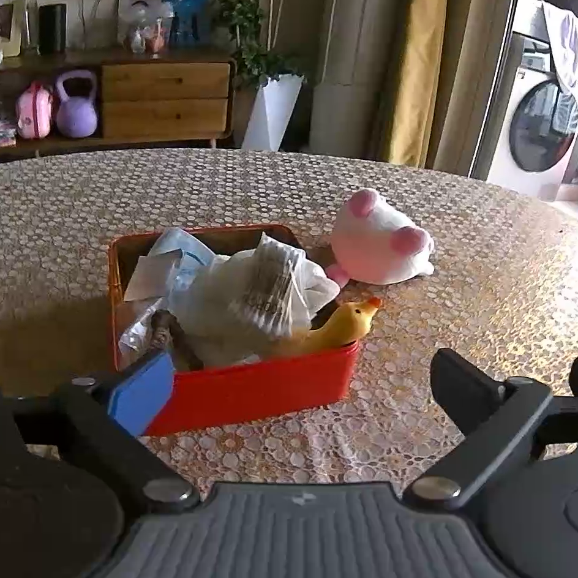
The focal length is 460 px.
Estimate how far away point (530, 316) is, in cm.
49.9
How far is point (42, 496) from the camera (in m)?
0.048
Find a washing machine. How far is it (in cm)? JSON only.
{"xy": [532, 120], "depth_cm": 190.6}
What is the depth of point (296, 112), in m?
2.103
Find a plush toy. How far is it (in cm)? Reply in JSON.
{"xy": [376, 242], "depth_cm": 47.0}
